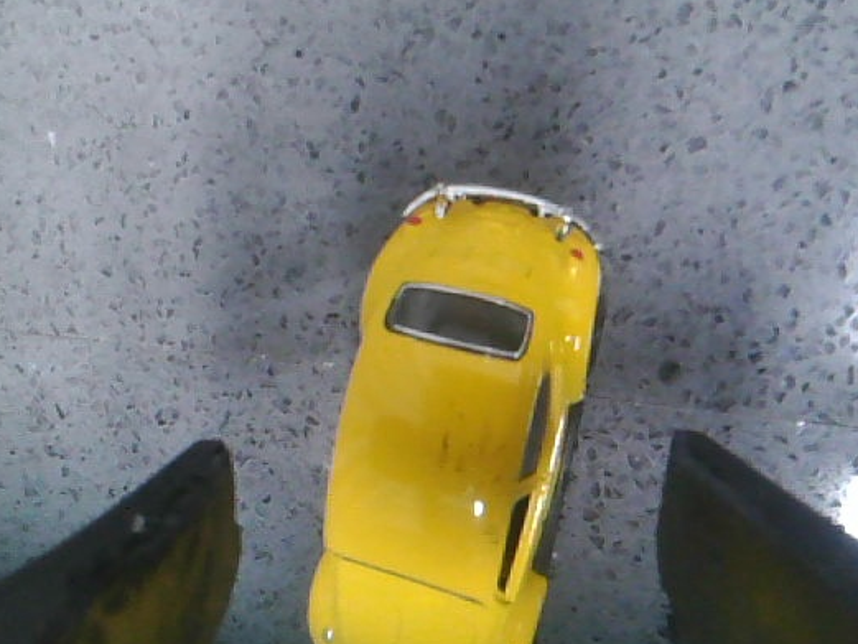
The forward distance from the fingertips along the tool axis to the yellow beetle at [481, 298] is 0.037 meters.
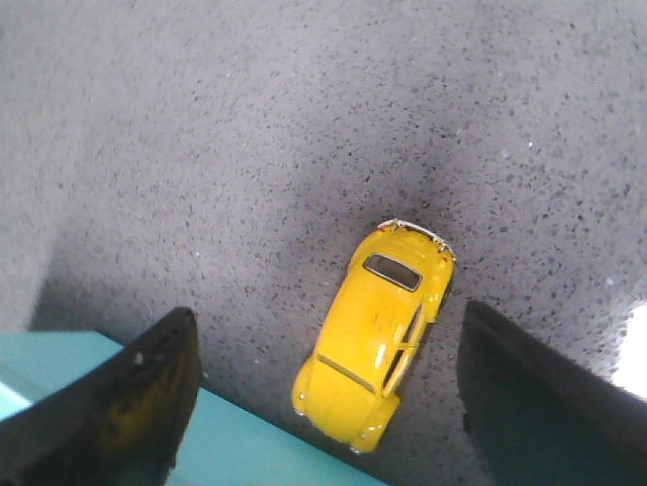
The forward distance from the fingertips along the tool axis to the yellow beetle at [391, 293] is 0.092 meters.
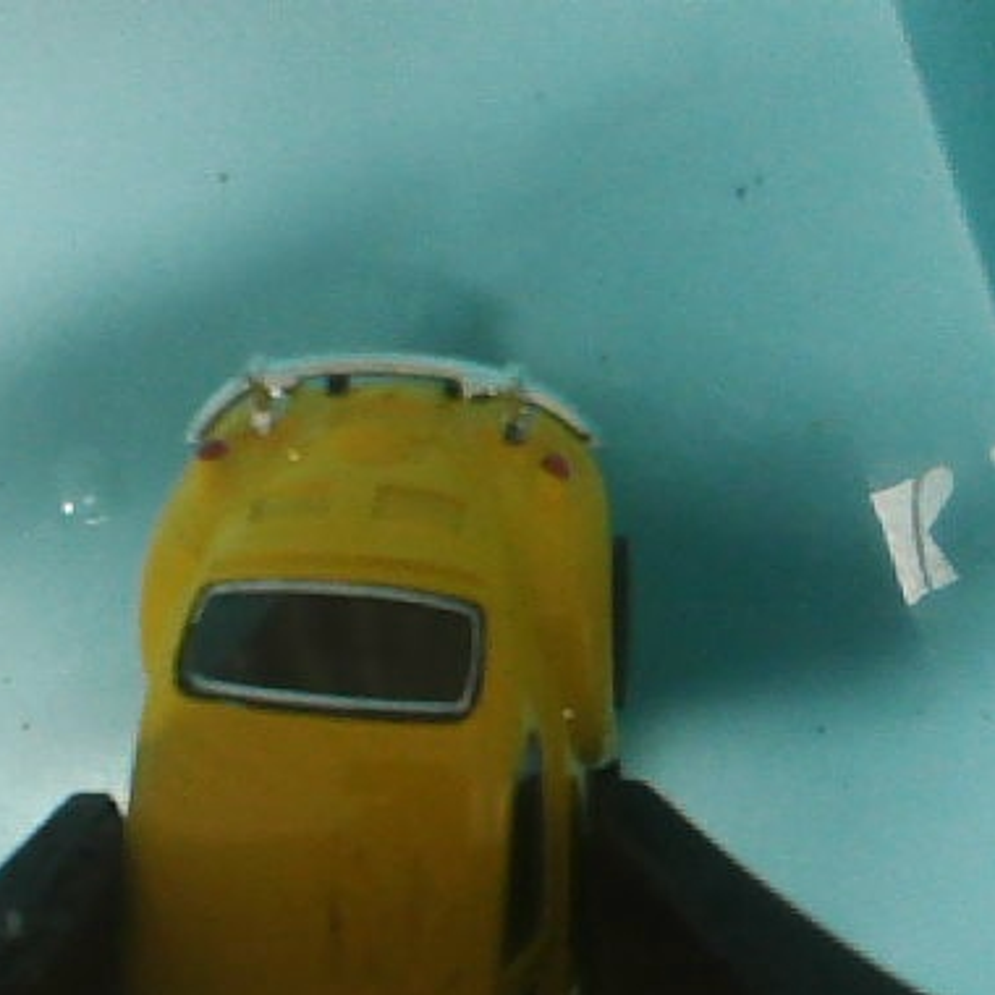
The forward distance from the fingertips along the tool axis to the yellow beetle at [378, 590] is 0.008 meters.
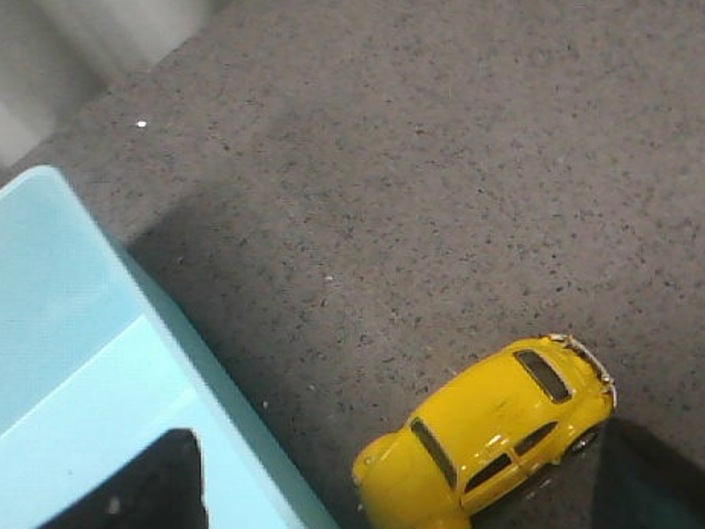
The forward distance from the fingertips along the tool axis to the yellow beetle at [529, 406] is 0.139 meters.
